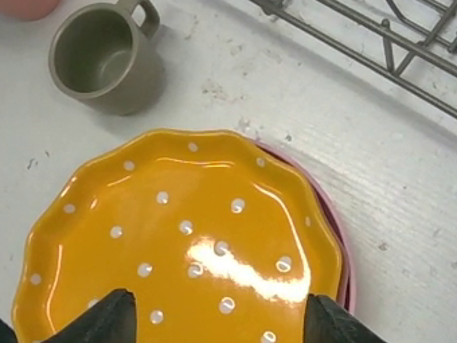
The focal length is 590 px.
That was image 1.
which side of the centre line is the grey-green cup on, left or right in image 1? left
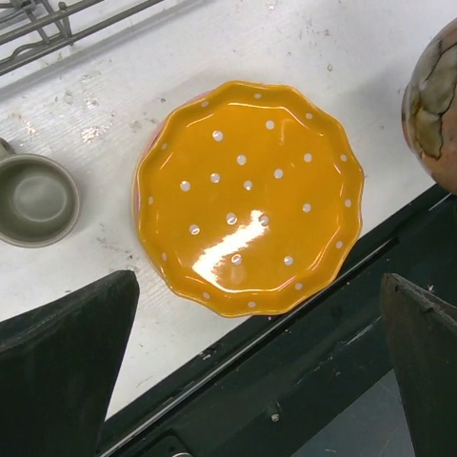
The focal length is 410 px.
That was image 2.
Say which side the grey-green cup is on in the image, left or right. left
